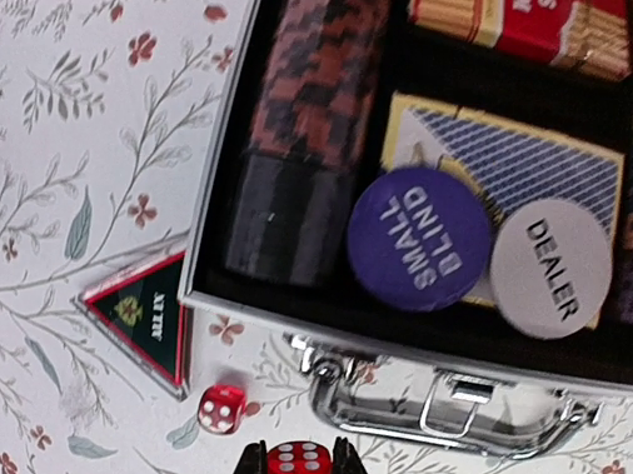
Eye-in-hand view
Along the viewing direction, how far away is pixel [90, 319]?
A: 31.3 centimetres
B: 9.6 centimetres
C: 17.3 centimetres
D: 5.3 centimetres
C: 17.3 centimetres
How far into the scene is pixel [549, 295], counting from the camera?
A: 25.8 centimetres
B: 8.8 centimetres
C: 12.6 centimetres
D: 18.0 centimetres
C: 12.6 centimetres
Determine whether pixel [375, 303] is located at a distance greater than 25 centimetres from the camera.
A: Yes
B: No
B: No
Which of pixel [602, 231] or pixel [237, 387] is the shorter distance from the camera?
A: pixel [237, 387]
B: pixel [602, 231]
B: pixel [602, 231]
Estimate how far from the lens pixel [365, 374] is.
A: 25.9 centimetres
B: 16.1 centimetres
B: 16.1 centimetres
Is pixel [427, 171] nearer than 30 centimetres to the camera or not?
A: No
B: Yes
B: Yes
